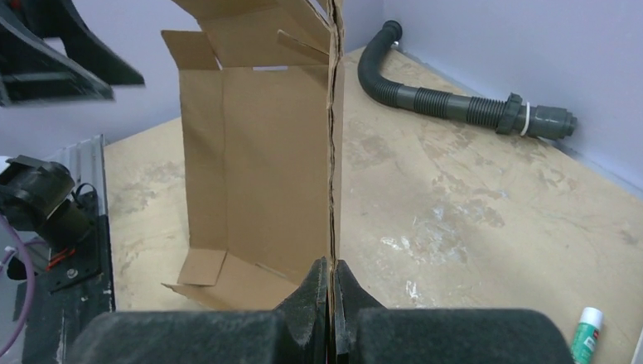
Question: In this photo, does the spot at <586, 337> lie less than 20 cm from the point the shot was taken from? Write 1 for yes and 0 for no.
Answer: 0

Question: Report the depth value at the spot at pixel <237, 134>.
Answer: 45.8 cm.

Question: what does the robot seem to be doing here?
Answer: handling or folding a cardboard box

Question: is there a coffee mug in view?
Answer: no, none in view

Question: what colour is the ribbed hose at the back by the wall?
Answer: The hose is dark grey.

